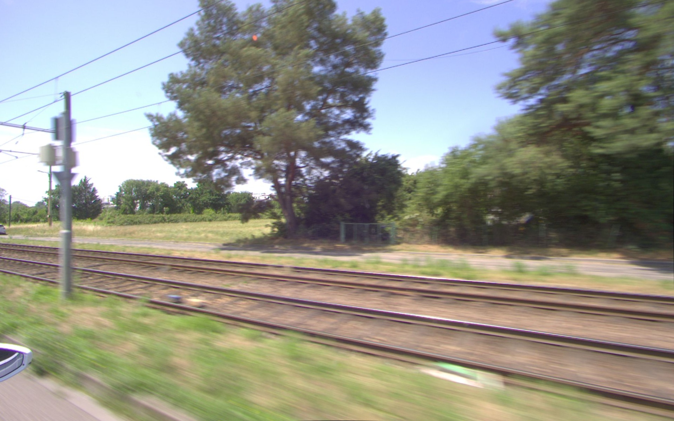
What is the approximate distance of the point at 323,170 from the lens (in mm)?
22988

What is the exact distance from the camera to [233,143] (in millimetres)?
21732

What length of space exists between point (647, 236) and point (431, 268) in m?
10.2

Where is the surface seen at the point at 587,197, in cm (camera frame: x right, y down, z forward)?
(1116, -82, 1535)

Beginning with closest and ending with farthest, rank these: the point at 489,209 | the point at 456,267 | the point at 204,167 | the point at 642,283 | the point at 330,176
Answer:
1. the point at 642,283
2. the point at 456,267
3. the point at 489,209
4. the point at 330,176
5. the point at 204,167

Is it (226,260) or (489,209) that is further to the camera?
(489,209)

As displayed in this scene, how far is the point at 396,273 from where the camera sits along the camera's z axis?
10767mm

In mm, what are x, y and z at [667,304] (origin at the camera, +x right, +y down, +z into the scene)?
(6521, 1661, 6817)

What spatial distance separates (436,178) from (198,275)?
38.8 ft

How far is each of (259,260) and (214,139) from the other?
7.13 meters

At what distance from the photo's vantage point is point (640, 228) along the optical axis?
14302 millimetres

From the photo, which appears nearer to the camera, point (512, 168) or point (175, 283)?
point (175, 283)

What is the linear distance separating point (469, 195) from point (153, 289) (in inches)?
558

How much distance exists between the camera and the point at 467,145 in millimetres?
16758

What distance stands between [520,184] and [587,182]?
17.8 feet

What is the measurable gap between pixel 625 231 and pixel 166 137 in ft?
75.0

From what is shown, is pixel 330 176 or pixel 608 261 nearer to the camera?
pixel 608 261

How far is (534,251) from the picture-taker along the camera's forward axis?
15.6 meters

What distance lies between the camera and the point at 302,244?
72.3 feet

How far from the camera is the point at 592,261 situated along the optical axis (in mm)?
13498

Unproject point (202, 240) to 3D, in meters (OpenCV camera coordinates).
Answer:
(-10.67, 1.76, 27.13)

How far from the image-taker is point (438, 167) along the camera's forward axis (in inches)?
738

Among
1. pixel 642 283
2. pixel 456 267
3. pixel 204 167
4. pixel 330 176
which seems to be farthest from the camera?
pixel 204 167
